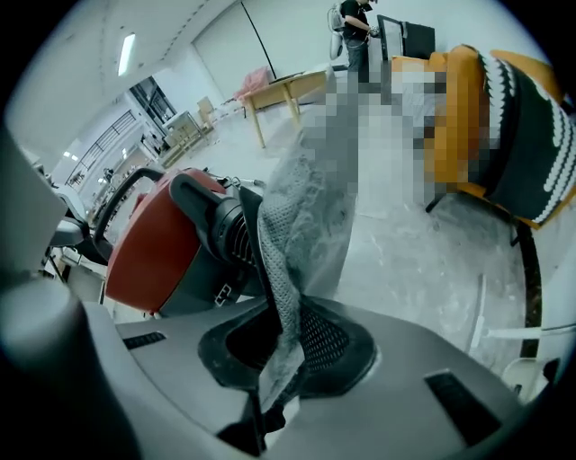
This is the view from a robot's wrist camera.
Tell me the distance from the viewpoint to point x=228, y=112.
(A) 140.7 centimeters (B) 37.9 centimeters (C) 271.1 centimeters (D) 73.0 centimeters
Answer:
C
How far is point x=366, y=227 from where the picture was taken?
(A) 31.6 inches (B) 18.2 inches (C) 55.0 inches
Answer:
B
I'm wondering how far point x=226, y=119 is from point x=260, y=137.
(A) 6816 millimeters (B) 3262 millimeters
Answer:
B
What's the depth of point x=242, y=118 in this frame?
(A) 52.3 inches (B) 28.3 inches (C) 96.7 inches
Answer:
C
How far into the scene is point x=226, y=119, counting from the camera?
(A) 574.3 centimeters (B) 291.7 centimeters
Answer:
B
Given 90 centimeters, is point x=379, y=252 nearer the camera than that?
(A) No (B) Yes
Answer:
B
